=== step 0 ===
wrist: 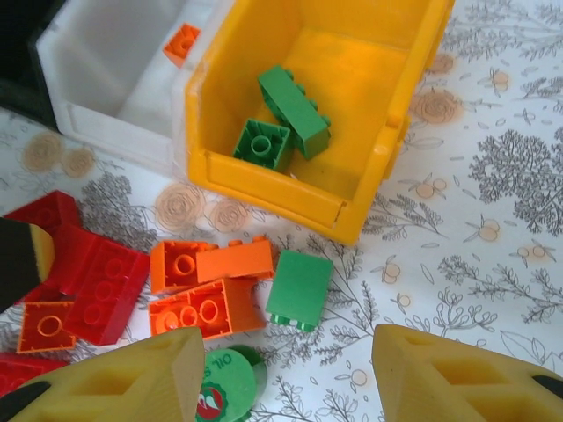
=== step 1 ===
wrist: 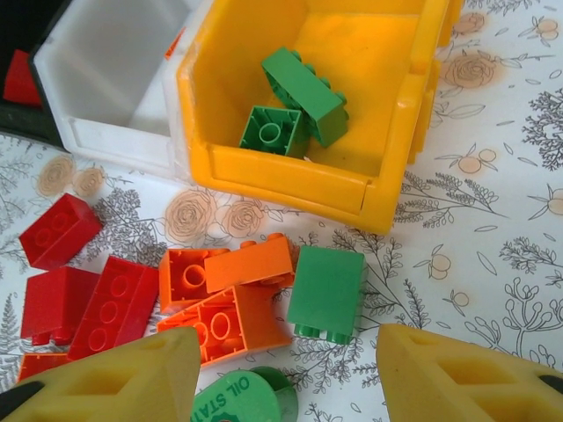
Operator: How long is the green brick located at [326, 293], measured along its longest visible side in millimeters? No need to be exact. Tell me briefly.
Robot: It comes to about 46mm.
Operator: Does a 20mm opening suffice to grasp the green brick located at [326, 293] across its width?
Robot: nope
